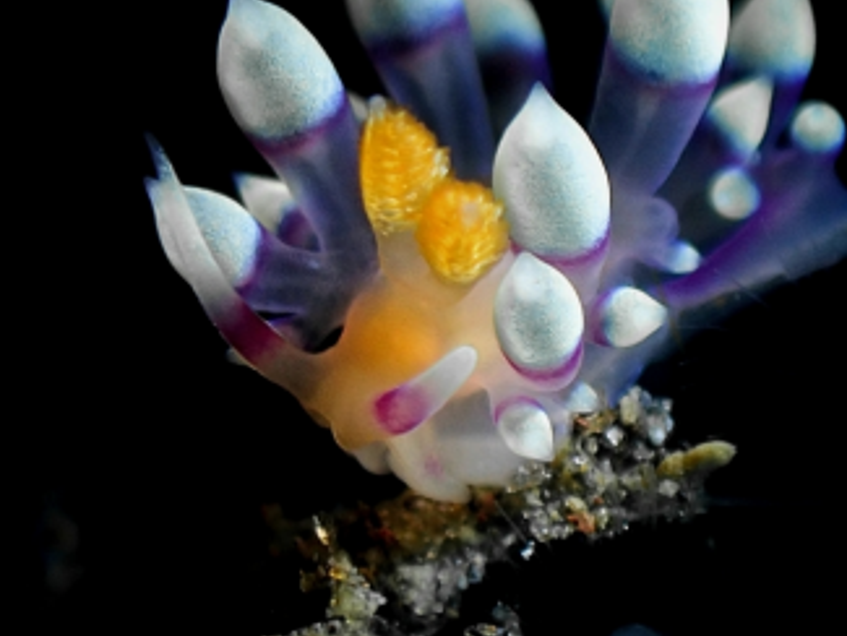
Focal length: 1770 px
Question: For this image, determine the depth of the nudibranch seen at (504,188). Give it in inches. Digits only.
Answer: 1.0

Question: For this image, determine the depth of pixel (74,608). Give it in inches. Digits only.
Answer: 1.1

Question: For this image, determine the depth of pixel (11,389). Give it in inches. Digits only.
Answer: 1.4

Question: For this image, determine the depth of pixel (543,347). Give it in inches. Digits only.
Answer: 1.0

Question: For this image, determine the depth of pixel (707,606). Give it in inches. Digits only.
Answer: 1.0

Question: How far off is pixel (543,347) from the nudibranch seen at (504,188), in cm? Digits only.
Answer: 0.2

